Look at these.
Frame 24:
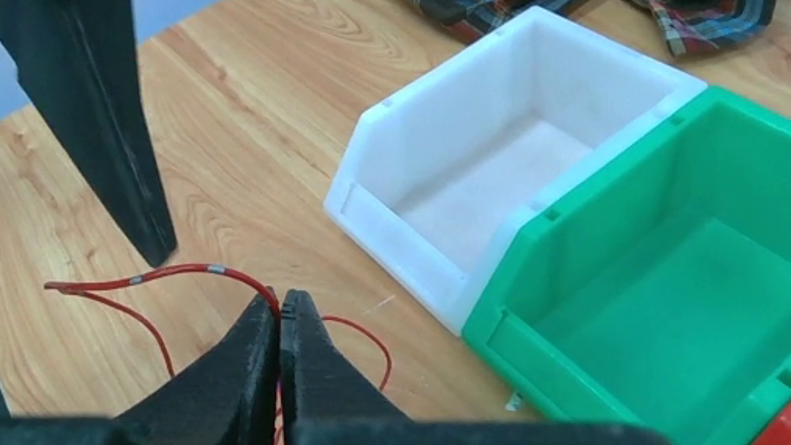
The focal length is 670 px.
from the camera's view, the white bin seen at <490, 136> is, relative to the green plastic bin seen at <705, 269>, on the left.
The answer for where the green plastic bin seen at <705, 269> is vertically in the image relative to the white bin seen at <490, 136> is down.
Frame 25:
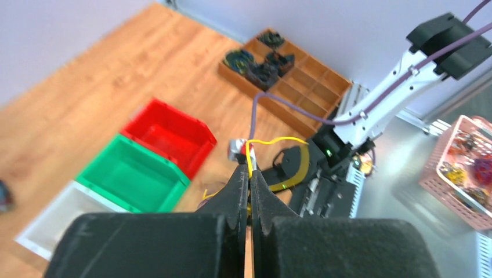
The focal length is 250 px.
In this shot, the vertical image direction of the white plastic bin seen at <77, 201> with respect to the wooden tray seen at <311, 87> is down.
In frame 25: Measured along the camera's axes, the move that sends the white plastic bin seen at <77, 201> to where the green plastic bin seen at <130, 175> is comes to 6.8 centimetres to the right, 4.1 centimetres up and 7.9 centimetres forward.
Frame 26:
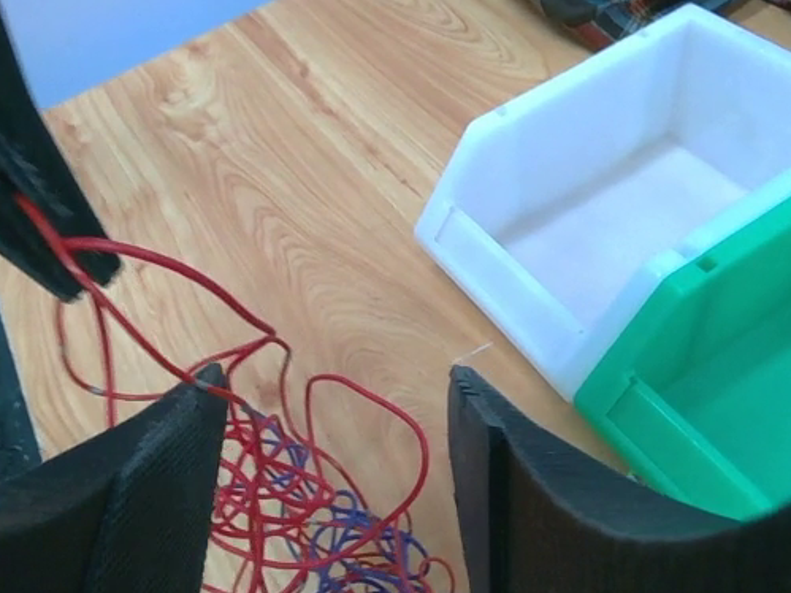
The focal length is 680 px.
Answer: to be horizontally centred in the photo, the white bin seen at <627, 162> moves left.
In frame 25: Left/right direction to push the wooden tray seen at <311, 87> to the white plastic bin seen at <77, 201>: left.
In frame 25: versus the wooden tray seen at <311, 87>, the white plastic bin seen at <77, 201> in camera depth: closer
